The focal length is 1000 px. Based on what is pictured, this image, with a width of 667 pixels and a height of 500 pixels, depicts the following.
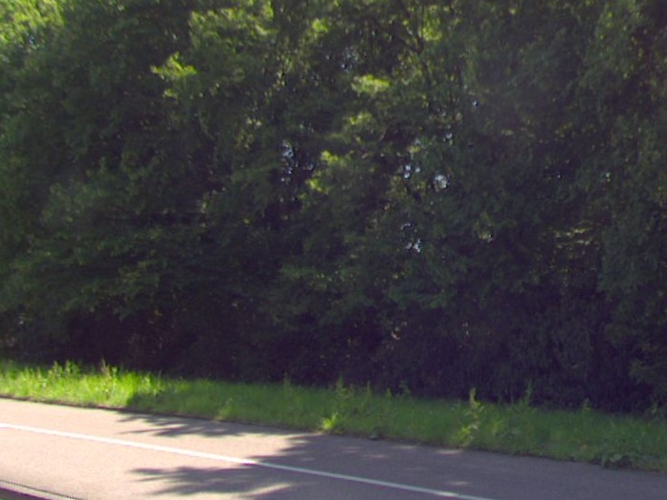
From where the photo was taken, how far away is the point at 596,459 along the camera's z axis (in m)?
10.3

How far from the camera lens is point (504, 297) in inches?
837

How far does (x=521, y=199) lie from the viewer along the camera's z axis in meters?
19.2

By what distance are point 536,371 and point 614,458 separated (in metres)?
8.37

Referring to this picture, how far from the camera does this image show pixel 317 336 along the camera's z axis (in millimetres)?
25686

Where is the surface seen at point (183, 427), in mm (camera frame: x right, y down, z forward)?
(-2197, 2565, 15038)

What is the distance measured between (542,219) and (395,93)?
15.7 feet

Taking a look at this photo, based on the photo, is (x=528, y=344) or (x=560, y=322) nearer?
(x=560, y=322)

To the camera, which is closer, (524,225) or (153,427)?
(153,427)

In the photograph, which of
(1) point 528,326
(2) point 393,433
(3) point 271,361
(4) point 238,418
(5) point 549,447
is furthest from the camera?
(3) point 271,361

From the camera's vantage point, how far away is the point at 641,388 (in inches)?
685

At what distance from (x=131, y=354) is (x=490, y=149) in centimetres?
1781

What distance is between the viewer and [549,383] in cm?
1816

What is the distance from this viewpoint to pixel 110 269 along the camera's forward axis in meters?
27.0

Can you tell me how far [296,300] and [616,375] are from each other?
11506 mm

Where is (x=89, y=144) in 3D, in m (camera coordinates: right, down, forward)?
(-7.13, -3.01, 30.47)

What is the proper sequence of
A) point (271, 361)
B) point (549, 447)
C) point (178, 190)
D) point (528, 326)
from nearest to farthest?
point (549, 447) → point (528, 326) → point (271, 361) → point (178, 190)

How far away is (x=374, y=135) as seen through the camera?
21.8m

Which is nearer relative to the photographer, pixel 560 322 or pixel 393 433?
pixel 393 433

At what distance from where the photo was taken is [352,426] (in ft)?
42.6

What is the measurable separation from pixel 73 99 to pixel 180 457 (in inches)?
1016

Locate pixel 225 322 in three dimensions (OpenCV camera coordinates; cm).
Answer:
(-305, 206, 2923)

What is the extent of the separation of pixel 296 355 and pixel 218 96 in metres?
7.65
